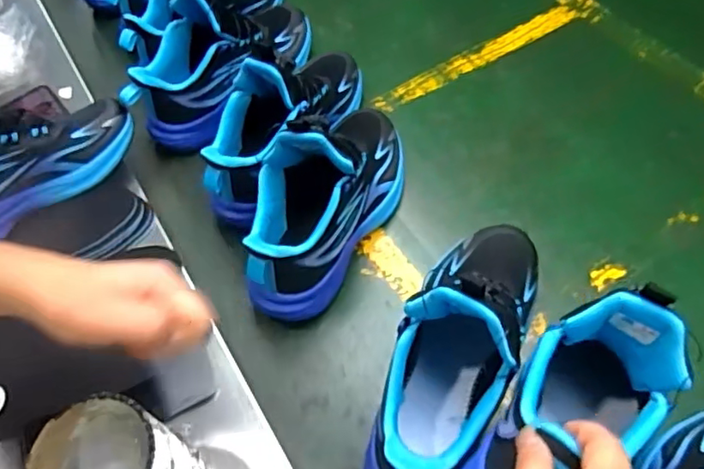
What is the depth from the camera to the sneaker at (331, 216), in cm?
54.3
